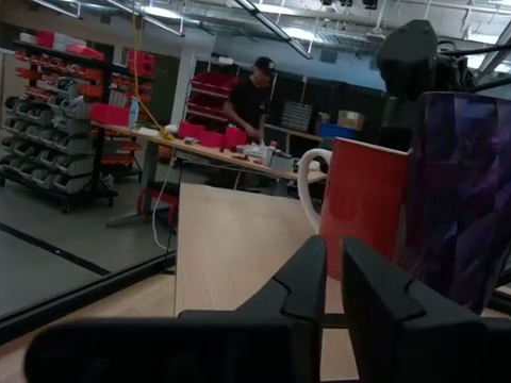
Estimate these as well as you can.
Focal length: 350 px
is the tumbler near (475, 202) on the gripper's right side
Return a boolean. True
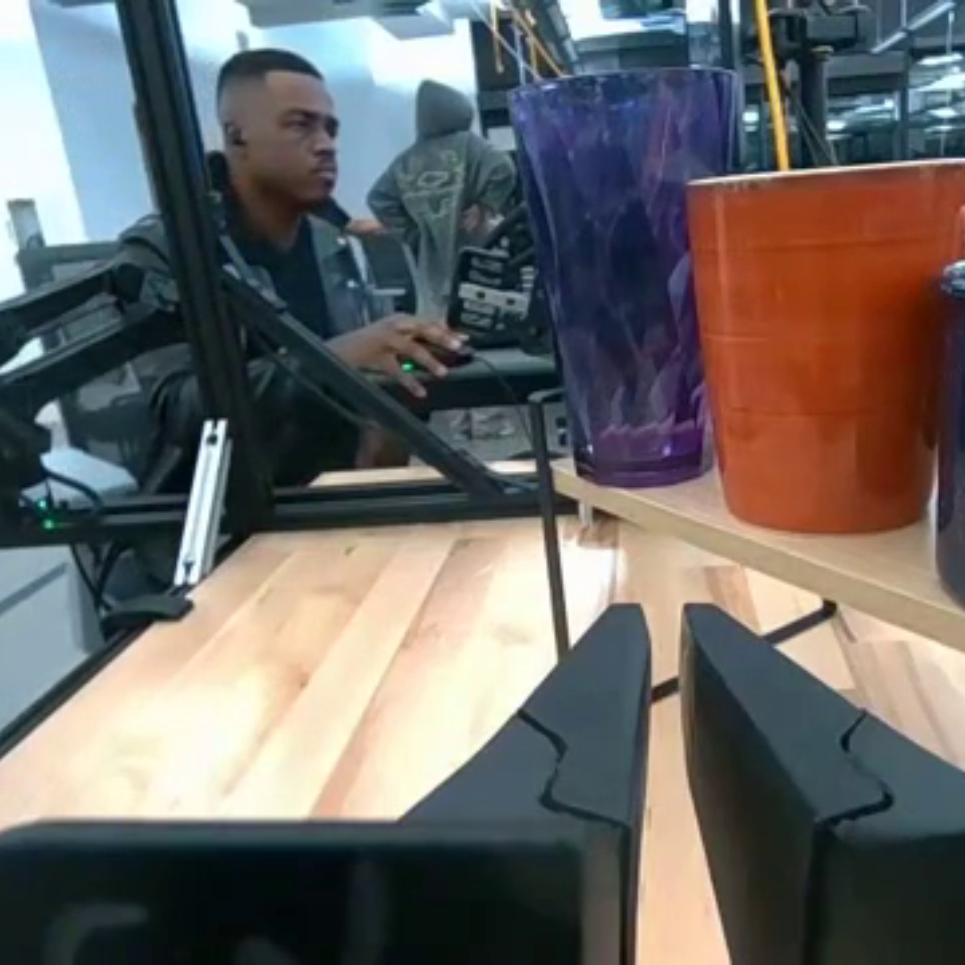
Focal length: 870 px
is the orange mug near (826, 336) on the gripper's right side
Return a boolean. True
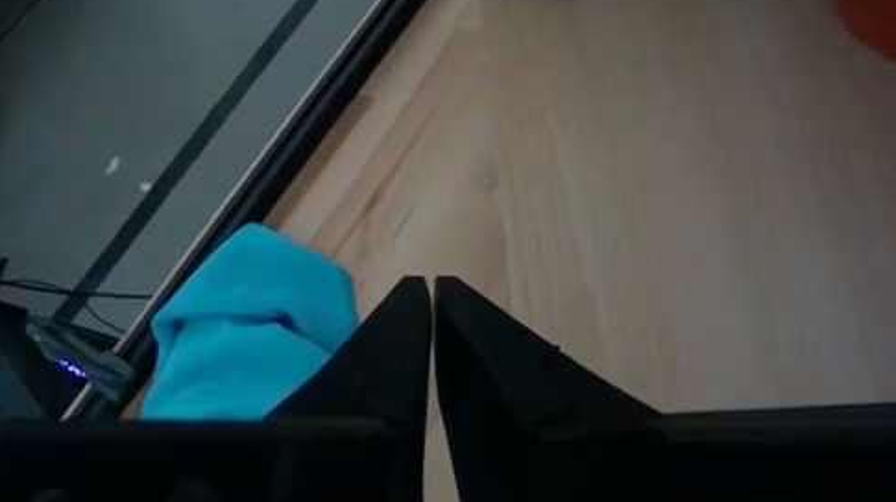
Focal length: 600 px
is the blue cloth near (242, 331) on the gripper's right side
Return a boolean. False
